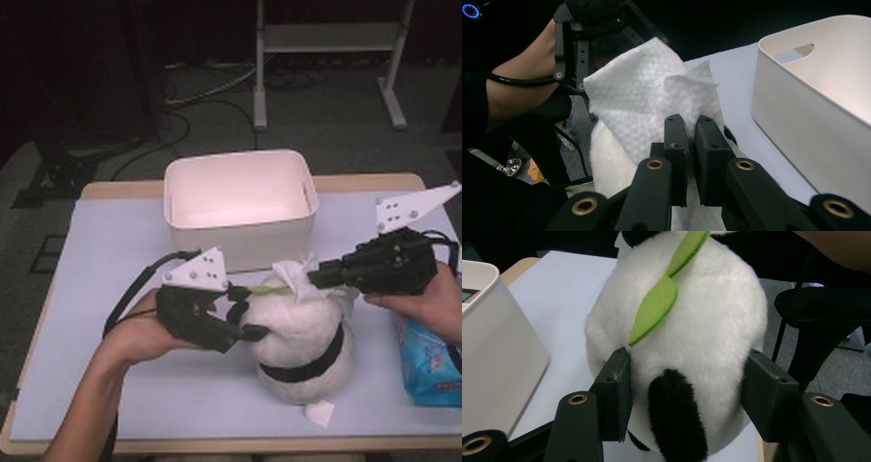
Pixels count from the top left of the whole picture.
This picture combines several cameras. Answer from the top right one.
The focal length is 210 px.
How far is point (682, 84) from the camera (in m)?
0.099
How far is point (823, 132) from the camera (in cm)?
23.4
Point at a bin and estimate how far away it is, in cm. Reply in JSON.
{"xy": [819, 101], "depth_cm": 22.2}
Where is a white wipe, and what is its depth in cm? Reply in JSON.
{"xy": [650, 105], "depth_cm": 11.7}
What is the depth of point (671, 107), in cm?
10.7
